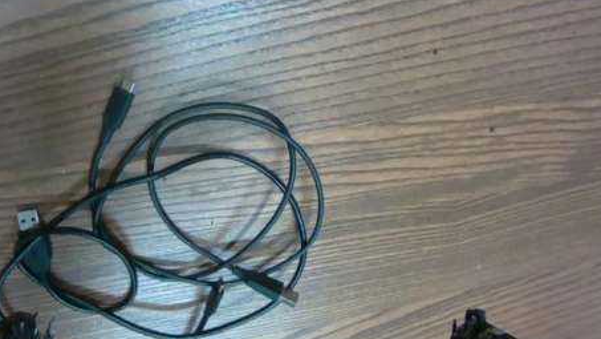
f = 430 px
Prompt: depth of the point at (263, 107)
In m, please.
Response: 0.286

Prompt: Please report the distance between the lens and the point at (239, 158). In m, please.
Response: 0.288

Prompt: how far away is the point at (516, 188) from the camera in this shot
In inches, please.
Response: 15.0

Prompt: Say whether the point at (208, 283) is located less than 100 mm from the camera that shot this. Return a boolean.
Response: false

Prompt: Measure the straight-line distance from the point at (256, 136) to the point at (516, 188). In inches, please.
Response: 9.1

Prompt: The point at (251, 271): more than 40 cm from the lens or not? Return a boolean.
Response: false

